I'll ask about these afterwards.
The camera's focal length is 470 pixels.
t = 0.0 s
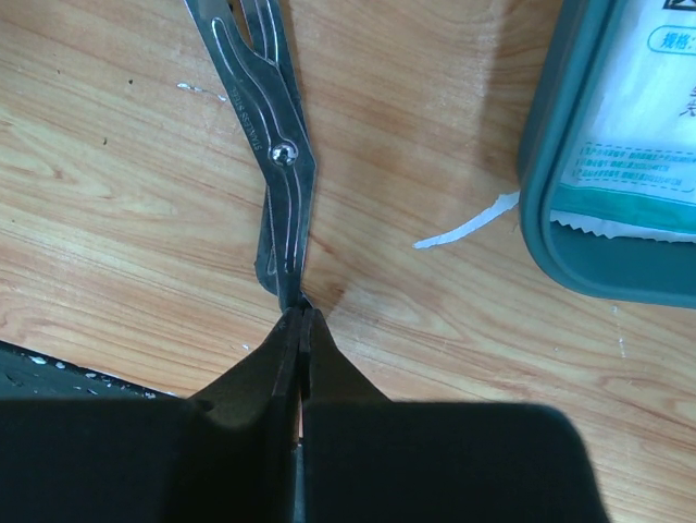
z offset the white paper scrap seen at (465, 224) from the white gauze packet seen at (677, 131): 1 inch.
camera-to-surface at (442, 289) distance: 6 inches.
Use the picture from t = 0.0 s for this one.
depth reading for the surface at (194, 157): 5 inches.
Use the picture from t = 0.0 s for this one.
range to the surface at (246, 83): 4 inches.
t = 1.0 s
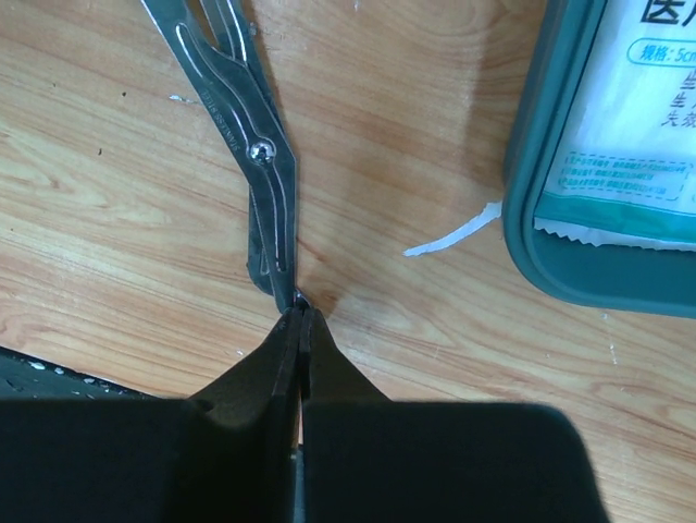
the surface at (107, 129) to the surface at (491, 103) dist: 4 inches.
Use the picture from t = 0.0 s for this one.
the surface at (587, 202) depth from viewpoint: 5 inches.
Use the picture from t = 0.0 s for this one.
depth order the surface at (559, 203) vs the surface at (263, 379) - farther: The surface at (559, 203).
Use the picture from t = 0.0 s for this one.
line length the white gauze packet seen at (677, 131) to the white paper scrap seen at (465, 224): 2 inches.
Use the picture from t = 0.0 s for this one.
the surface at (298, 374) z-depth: 4 inches.
